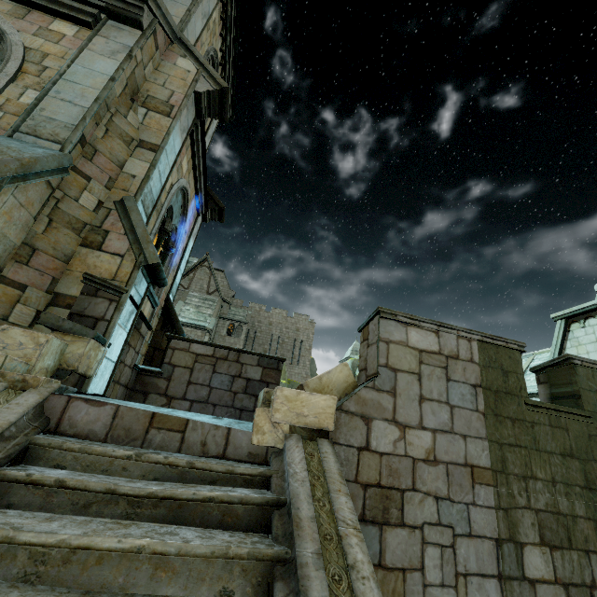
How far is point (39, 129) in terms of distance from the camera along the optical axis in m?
4.51

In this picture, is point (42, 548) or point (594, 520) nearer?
point (42, 548)

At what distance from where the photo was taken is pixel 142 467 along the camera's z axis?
2.60 m

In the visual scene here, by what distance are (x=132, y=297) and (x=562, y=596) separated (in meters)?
6.61

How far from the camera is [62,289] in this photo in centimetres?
439

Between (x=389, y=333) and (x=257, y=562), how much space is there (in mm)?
2775

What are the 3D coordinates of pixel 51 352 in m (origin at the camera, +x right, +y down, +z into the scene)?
(-2.81, 0.61, 3.40)

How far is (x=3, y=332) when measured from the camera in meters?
3.22

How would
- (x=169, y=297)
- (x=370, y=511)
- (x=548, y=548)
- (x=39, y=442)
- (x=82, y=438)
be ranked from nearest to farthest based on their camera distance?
(x=39, y=442)
(x=82, y=438)
(x=370, y=511)
(x=548, y=548)
(x=169, y=297)

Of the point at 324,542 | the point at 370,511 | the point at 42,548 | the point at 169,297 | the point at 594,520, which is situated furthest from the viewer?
the point at 169,297

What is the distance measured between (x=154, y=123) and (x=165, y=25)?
2448mm

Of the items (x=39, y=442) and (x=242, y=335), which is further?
(x=242, y=335)

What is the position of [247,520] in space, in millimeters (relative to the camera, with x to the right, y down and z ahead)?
(-403, 1763, 2365)

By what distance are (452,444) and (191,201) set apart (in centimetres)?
885

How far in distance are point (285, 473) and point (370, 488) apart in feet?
3.49

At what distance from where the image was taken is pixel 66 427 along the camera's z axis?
273 cm

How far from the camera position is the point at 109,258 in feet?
15.6

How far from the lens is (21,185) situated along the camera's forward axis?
3.88 meters

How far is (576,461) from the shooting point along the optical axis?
3.92 metres

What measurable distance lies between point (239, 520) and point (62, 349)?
9.55 ft

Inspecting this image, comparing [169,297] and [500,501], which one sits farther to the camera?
[169,297]

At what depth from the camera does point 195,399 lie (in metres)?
6.26

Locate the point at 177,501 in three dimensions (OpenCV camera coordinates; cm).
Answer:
(-94, 157, 231)
